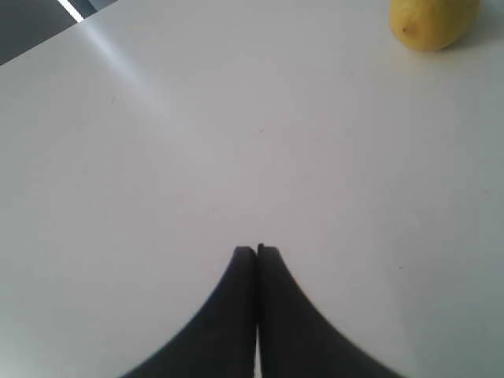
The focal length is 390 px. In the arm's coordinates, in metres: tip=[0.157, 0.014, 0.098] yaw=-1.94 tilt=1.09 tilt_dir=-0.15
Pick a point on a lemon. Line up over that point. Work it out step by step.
Lemon: pixel (433, 22)
Going straight down, the gripper lands at: (335, 358)
Offset right in the image ≈ 0.100 m
Offset up in the image ≈ 0.189 m
Image right, in the arm's axes = (cos(yaw), sin(yaw)) = (cos(-1.94), sin(-1.94)) = (-0.361, -0.933)
Image up, in the arm's axes = (-sin(yaw), cos(yaw)) = (0.933, -0.361)
Move = offset right × image right + offset up × image up = 0.100 × (-0.361, -0.933) + 0.189 × (0.933, -0.361) = (0.140, -0.162) m
Target = tip + move = (0.157, 0.014) + (0.140, -0.162) = (0.297, -0.148) m
Distance to move = √(0.140² + (-0.162)²) = 0.214 m
Lined up before moving (within 0.02 m)? 0.214 ≥ 0.02, so no
